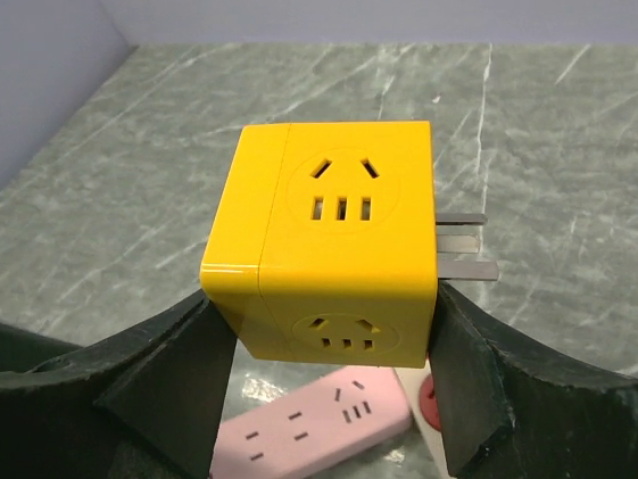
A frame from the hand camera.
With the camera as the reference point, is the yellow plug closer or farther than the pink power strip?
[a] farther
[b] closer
[b]
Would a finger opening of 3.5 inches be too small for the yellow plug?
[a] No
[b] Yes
[a]
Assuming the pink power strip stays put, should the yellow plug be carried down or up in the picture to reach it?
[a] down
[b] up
[a]
